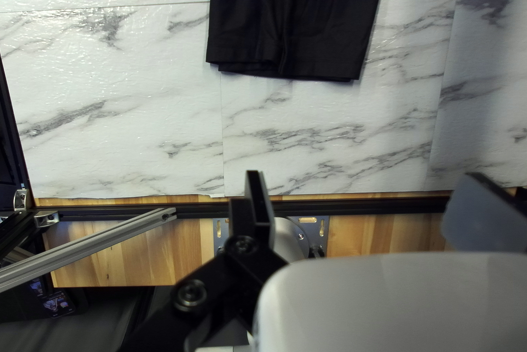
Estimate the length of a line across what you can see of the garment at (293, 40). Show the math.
Real span ~ 20.8 cm
Endpoints: (208, 40), (368, 40)
Span in pixels = 368 - 208 = 160 px
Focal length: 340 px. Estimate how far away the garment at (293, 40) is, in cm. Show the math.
Distance = focal length * real span / span in pixels = 340 * 20.8 / 160 = 44.2 cm
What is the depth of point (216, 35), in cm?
44.8
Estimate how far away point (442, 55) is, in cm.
46.2
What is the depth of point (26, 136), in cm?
51.6
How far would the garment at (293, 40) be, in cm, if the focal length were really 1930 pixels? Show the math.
Distance = focal length * real span / span in pixels = 1930 * 20.8 / 160 = 250.9 cm
